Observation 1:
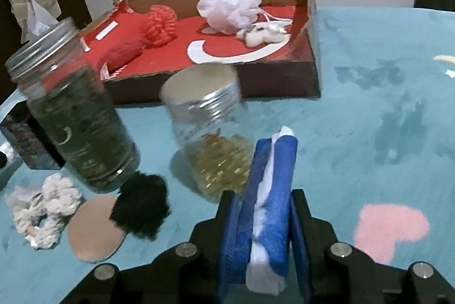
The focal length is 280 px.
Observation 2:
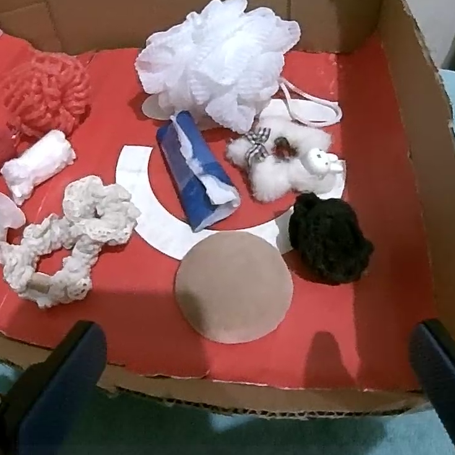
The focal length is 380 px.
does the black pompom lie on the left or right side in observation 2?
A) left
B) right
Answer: B) right
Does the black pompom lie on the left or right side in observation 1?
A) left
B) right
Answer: A) left
